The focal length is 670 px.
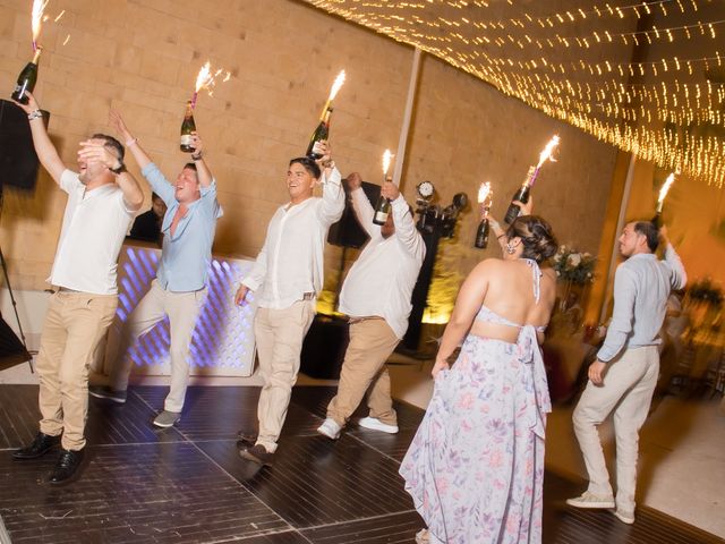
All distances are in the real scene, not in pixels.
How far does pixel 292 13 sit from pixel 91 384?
3.98m

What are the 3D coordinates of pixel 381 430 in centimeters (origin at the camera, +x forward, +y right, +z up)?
(497, 14, -117)

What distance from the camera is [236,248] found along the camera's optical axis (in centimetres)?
651

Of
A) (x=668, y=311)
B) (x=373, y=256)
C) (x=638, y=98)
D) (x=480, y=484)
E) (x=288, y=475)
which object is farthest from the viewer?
(x=638, y=98)

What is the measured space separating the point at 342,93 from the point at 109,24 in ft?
7.99

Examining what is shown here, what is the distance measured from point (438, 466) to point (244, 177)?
4280mm

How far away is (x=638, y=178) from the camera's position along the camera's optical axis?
10.9 m

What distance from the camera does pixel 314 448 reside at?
4.29 m

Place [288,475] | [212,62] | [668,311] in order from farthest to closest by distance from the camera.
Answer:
1. [668,311]
2. [212,62]
3. [288,475]

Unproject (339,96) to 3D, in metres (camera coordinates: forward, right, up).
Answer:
(7.08, -0.25, 1.85)

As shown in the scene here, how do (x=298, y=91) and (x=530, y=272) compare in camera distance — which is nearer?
(x=530, y=272)

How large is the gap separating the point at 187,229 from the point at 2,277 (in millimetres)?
2201

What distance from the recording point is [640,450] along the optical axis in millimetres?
5707

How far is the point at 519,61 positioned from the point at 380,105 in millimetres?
2498

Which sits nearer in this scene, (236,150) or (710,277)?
(236,150)

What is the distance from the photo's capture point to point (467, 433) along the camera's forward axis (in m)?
2.78

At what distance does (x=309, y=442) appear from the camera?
4379 millimetres

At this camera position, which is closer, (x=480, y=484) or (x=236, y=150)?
(x=480, y=484)

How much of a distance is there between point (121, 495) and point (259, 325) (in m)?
1.26

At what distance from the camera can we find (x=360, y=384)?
15.0 ft

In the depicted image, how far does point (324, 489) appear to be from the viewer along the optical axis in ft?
12.0

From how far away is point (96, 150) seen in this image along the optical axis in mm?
3039

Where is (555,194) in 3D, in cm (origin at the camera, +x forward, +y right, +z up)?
(1013, 292, 117)
